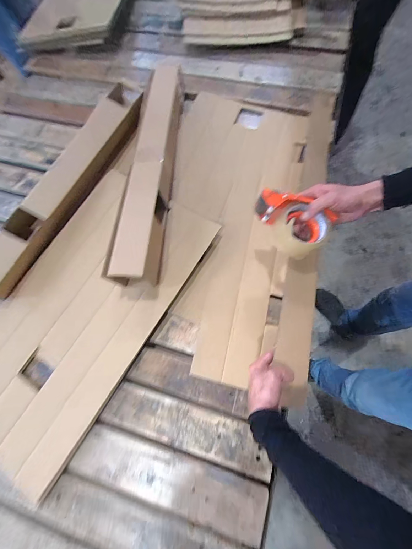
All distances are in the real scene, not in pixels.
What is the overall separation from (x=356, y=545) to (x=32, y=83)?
54.46 inches

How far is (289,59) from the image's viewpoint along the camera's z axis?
2.646ft

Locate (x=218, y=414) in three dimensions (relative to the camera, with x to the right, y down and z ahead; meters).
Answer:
(0.027, 0.308, 0.528)

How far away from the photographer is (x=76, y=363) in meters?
0.568

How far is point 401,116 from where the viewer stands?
135.9 cm

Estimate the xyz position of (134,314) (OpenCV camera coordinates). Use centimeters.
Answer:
(-17.5, 9.6, 58.3)

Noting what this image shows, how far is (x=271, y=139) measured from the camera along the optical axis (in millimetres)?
769

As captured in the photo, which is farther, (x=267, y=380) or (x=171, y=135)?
(x=171, y=135)

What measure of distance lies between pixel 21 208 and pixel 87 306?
0.289m

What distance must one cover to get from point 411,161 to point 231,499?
5.774ft

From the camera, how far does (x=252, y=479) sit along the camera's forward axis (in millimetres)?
491

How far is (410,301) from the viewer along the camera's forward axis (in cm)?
62.5

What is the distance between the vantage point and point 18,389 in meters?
0.546

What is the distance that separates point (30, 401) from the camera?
533 millimetres

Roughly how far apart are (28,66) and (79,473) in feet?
4.164

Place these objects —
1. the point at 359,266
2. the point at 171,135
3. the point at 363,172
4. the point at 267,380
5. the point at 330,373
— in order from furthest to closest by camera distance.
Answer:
the point at 363,172
the point at 359,266
the point at 330,373
the point at 171,135
the point at 267,380

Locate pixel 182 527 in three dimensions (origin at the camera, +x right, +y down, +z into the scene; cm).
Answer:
(-4.6, 50.2, 47.6)

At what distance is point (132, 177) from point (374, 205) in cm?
51.6

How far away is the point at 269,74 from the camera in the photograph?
31.46 inches

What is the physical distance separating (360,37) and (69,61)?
39.95 inches

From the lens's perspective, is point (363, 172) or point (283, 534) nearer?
point (283, 534)

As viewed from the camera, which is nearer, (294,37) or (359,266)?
(294,37)

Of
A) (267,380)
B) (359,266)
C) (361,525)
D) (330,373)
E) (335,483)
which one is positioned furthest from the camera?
(359,266)
